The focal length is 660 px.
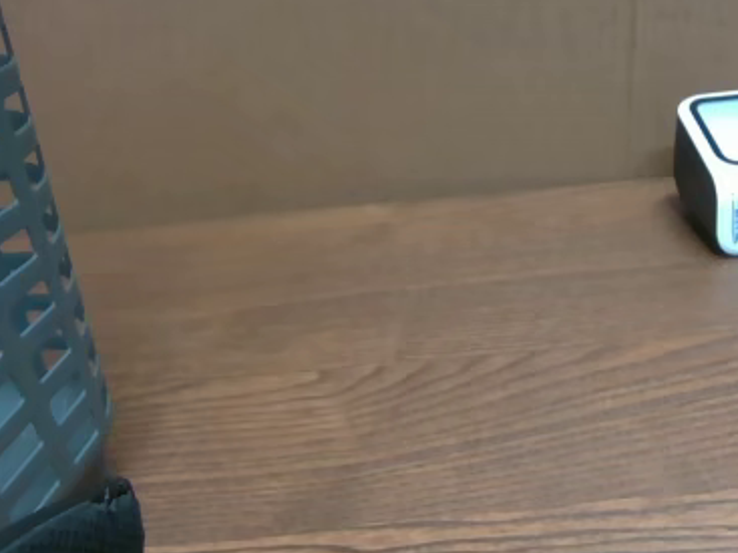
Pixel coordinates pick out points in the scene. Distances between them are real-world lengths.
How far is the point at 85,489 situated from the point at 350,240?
0.985 feet

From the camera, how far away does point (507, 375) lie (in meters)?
0.377

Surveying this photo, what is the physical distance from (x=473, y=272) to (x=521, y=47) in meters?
0.212

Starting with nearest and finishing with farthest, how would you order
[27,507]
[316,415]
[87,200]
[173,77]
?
[27,507] < [316,415] < [173,77] < [87,200]

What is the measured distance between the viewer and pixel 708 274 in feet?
1.421

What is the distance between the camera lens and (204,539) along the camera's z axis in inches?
12.32

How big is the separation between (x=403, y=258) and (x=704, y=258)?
232mm

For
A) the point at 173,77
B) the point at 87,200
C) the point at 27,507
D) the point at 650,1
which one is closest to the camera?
the point at 27,507

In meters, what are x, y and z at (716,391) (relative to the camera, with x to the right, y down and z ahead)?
(0.190, 0.063, 0.333)

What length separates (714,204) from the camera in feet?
1.440

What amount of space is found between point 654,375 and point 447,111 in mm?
324

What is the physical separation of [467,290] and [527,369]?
103 mm

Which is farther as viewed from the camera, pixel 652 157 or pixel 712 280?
pixel 652 157

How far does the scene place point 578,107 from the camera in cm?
57.1

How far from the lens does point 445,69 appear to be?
22.46 inches

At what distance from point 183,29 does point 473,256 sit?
31.5 cm

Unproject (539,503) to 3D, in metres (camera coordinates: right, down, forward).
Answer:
(0.079, 0.105, 0.292)

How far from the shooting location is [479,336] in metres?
0.415

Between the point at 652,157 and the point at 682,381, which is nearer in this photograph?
the point at 682,381

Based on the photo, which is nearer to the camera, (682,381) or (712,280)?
(682,381)

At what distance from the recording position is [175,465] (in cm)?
36.0

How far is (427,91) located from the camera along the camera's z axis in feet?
1.910

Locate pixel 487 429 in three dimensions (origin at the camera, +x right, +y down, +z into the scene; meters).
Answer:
(0.063, 0.081, 0.340)
